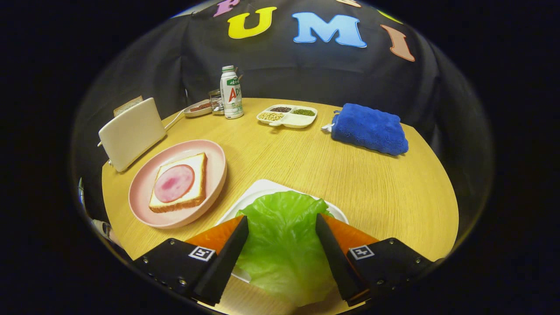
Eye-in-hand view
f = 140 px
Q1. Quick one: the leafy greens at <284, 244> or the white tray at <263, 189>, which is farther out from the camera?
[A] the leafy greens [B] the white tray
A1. [B] the white tray

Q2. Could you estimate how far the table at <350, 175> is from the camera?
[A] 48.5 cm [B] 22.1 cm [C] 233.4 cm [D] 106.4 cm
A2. [B] 22.1 cm

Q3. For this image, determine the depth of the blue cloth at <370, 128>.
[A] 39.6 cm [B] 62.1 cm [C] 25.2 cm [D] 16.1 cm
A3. [C] 25.2 cm

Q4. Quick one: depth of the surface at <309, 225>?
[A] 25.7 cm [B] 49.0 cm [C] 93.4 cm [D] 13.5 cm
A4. [D] 13.5 cm

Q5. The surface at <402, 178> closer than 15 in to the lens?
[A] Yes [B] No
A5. [A] Yes

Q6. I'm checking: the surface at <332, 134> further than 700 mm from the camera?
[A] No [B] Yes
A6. [A] No

